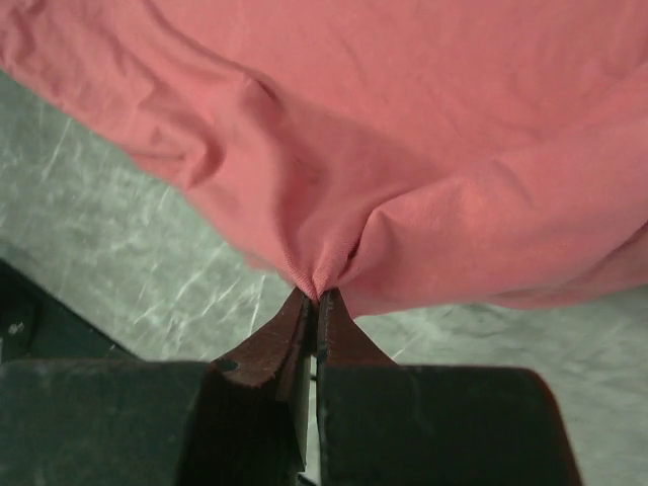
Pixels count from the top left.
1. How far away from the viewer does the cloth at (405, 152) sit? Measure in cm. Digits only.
23.8
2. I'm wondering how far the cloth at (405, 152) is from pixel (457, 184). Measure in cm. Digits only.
5.7
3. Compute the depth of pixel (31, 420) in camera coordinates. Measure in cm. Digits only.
3.1
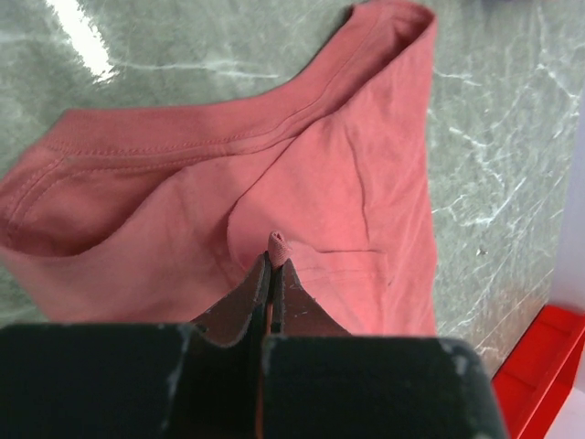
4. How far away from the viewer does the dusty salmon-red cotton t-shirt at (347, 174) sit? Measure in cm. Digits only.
23.6
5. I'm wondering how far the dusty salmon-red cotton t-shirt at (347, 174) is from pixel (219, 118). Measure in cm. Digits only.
9.5
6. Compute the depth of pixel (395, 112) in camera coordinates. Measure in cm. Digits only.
23.7
